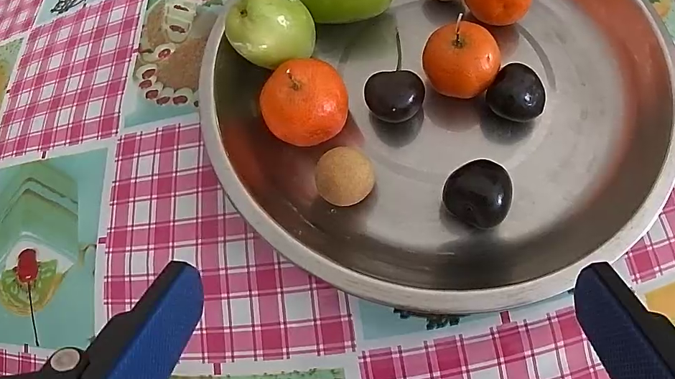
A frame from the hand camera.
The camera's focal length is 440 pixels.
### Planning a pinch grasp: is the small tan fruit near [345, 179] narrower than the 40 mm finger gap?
Yes

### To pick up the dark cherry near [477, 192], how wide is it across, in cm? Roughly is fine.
3 cm

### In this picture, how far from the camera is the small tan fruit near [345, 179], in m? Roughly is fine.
0.18 m

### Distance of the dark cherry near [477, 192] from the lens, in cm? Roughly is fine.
17 cm

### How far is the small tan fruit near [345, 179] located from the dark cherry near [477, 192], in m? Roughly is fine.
0.05 m

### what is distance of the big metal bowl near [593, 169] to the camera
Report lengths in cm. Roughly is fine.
19 cm

